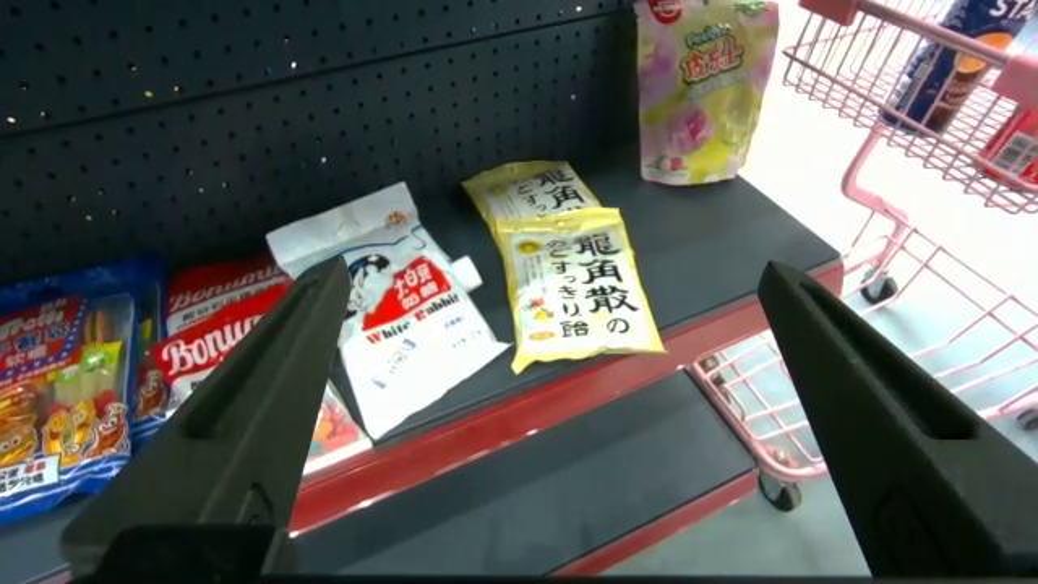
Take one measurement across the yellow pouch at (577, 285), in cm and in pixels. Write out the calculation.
Real span: about 12.1 cm
Edges: (510, 295), (637, 277)
Apparent span = sqrt((637 - 510)^2 + (295 - 277)^2) = 128 px
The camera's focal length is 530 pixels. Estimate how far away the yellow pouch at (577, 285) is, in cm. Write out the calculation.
Depth = focal length * real span / apparent span = 530 * 12.1 / 128 = 50.1 cm
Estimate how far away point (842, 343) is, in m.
0.098
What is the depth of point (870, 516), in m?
0.088
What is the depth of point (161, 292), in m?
0.508
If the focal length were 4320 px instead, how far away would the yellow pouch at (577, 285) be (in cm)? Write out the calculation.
Depth = focal length * real span / apparent span = 4320 * 12.1 / 128 = 408.4 cm
